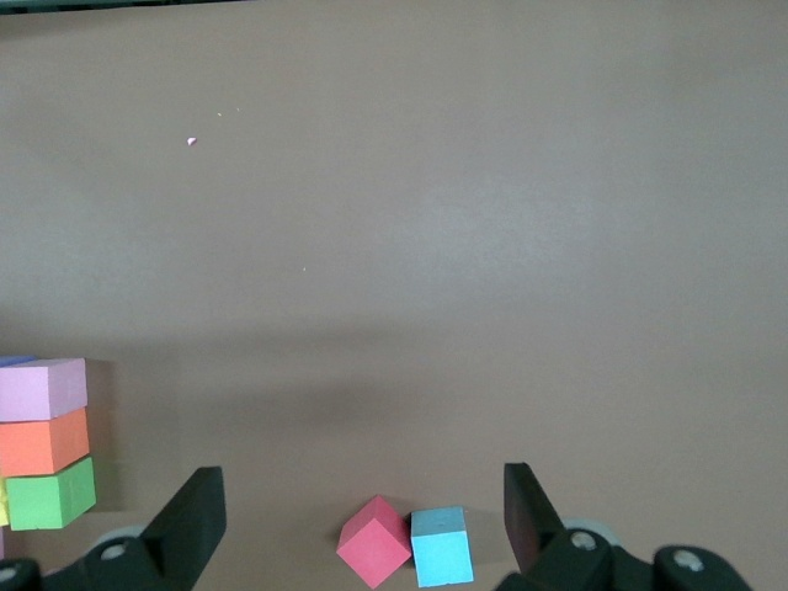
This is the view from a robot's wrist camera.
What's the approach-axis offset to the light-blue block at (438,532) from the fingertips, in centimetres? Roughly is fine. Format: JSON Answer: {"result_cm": 34}
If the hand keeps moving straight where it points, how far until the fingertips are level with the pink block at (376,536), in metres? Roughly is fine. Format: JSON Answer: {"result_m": 0.33}
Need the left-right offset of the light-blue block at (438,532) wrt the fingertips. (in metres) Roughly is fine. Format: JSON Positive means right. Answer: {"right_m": 0.06}
